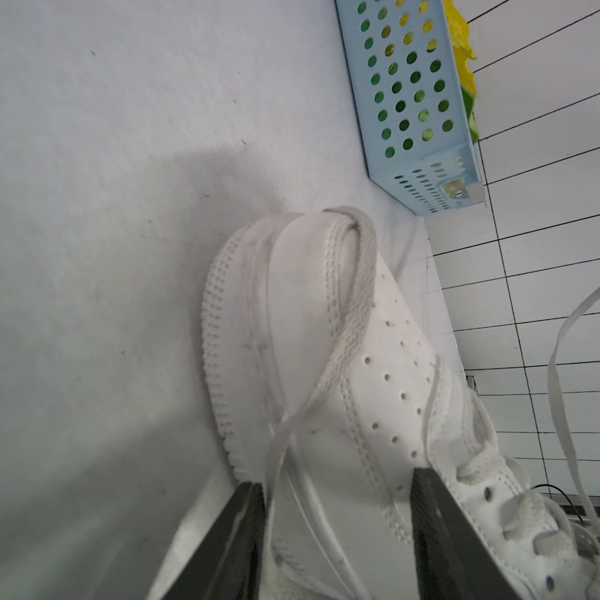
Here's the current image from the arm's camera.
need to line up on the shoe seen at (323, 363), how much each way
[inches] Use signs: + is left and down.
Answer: (0.0, -1.3)
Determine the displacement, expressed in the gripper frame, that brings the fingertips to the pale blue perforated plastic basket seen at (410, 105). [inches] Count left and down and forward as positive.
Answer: (-2.8, -3.8, 9.2)
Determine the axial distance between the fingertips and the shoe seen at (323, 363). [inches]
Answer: 0.4
